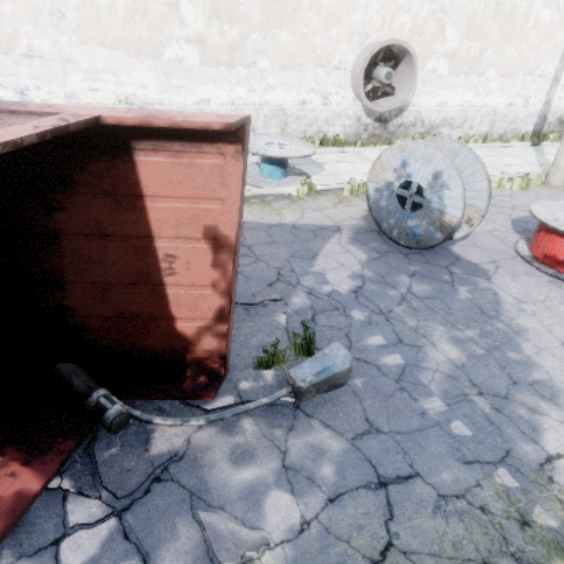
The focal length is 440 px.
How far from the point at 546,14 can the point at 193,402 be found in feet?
60.8

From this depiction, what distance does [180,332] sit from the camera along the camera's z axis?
482 centimetres

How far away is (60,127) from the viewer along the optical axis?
2789 millimetres

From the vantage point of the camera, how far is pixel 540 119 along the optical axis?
18346mm

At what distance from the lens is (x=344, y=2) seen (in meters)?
12.3

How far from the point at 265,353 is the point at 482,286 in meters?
4.58

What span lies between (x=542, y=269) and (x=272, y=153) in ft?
19.9

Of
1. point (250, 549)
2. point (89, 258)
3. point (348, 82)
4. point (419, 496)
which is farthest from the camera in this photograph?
point (348, 82)

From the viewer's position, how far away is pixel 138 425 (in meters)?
4.63

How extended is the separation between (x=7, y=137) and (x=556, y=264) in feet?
30.4

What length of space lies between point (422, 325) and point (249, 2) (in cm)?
990

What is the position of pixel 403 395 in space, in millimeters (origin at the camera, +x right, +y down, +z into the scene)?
(1406, 1299, 5622)

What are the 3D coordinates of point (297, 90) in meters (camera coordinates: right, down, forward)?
(0.46, -6.07, 13.25)

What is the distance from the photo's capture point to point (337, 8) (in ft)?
40.5

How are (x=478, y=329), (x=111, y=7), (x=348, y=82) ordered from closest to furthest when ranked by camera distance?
(x=478, y=329) < (x=111, y=7) < (x=348, y=82)

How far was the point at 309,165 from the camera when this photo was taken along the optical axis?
12.8 m

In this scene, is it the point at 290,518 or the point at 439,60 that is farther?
the point at 439,60

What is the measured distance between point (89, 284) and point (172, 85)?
927cm

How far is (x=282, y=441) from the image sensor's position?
15.8ft

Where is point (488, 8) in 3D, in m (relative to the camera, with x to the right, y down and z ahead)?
(6.96, -9.30, 14.50)

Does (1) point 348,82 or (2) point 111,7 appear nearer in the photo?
(2) point 111,7

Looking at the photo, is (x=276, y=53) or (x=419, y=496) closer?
(x=419, y=496)

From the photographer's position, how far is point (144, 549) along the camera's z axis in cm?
376
